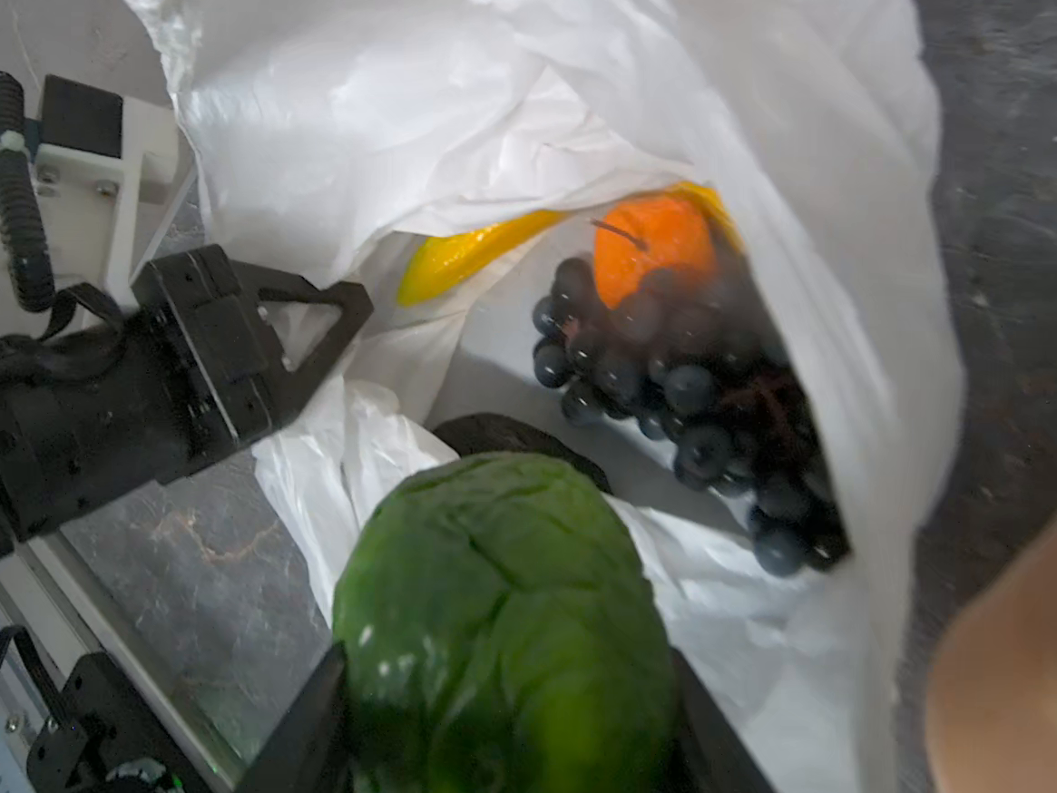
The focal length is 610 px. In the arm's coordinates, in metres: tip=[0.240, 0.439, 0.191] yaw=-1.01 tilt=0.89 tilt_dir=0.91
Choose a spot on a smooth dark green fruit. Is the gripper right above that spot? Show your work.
Smooth dark green fruit: at (497, 628)
Spot straight below the gripper: (505, 672)
Gap right in the picture ≈ 0.007 m
Gap up in the picture ≈ 0.007 m
Picture right, in the arm's axes = (cos(yaw), sin(yaw)) = (cos(-1.01), sin(-1.01)) = (0.532, -0.847)
Picture up, in the arm's axes = (-sin(yaw), cos(yaw)) = (0.847, 0.532)
Move = gap right · picture right + gap up · picture up = 0.007 · (0.532, -0.847) + 0.007 · (0.847, 0.532) = (0.010, -0.002) m
Target = tip + move = (0.240, 0.439) + (0.010, -0.002) = (0.250, 0.437) m
Length of the move = √(0.010² + (-0.002)²) = 0.010 m
Lined up (within 0.02 m)? 0.010 < 0.02, so yes
